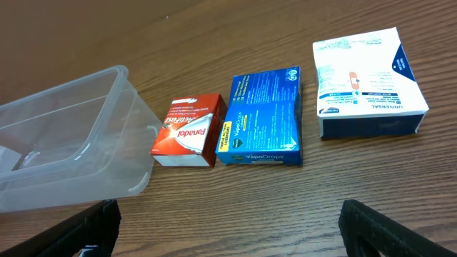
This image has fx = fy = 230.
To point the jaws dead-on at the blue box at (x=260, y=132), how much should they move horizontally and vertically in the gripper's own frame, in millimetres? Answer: 32 millimetres to the right, then 26 millimetres down
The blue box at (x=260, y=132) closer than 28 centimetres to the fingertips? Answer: yes
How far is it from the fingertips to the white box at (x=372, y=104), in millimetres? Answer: 161 millimetres
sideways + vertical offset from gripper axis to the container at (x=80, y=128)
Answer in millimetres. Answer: 236 millimetres to the left, then 83 millimetres down
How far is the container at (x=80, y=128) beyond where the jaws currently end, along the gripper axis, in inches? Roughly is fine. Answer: 10 inches
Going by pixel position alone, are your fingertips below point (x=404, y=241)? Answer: no
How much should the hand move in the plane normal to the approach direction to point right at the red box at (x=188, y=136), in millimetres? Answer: 44 millimetres to the left, then 45 millimetres down
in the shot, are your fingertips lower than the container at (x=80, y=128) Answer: yes
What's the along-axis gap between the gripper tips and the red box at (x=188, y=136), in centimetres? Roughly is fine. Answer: 16 centimetres
